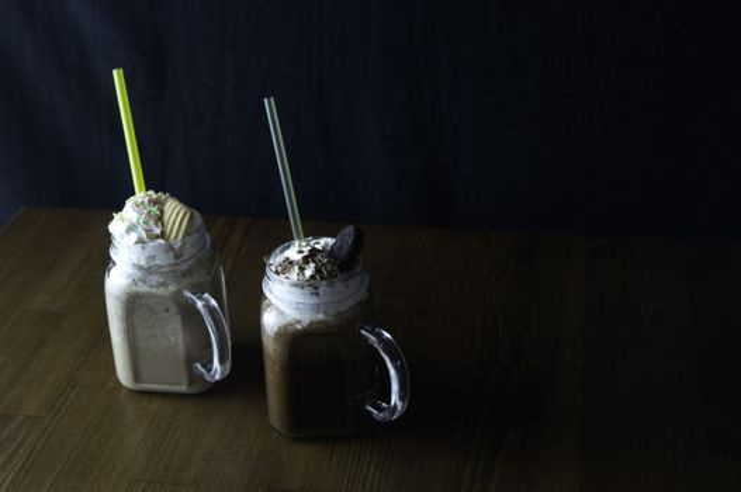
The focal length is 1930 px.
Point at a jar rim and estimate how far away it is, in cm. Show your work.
Position in the image: (162, 250)
Edges: (111, 257), (210, 242)
Span in the image = √((210 − 111)² + (257 − 242)²) = 100 px
Physical span ≈ 6.9 cm
Distance from the camera = focal length × physical span / span in the image = 1930 × 6.9 / 100 = 133.2 cm
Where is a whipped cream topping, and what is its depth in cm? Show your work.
Position in the image: (310, 284)
Edges: (263, 291), (367, 276)
Span in the image = √((367 − 263)² + (291 − 276)²) = 105 px
Physical span ≈ 7.0 cm
Distance from the camera = focal length × physical span / span in the image = 1930 × 7.0 / 105 = 128.7 cm
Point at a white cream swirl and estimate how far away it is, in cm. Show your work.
Position in the image: (139, 219)
Edges: (117, 241), (165, 193)
Span in the image = √((165 − 117)² + (241 − 193)²) = 68 px
Physical span ≈ 4.7 cm
Distance from the camera = focal length × physical span / span in the image = 1930 × 4.7 / 68 = 133.4 cm
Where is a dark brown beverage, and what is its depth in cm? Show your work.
Position in the image: (322, 346)
Edges: (298, 245), (345, 435)
Span in the image = √((345 − 298)² + (435 − 245)²) = 196 px
Physical span ≈ 13.2 cm
Distance from the camera = focal length × physical span / span in the image = 1930 × 13.2 / 196 = 130.0 cm
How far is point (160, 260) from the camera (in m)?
1.326
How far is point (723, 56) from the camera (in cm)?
173.2
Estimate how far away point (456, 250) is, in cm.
158.1
